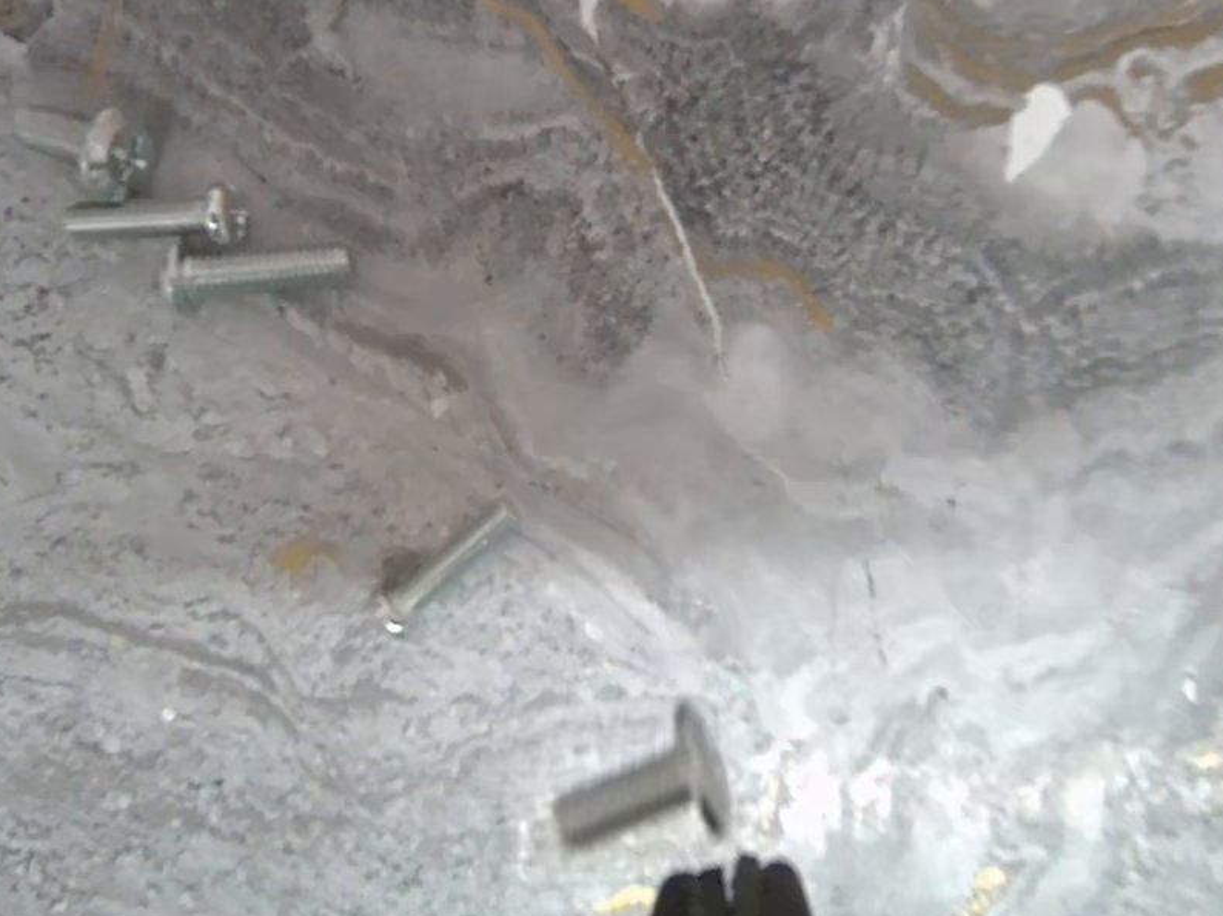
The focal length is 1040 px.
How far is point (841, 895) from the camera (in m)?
0.15
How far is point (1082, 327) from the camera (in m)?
0.14
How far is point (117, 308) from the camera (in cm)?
13.8
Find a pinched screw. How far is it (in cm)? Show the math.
Location: (214, 222)
Endpoints: (63, 217), (247, 217)
Size in pixels = 247 - 63 = 184 px
Real size ≈ 2.3 cm
Distance = focal length * real size / size in pixels = 1040 * 2.3 / 184 = 13.0 cm
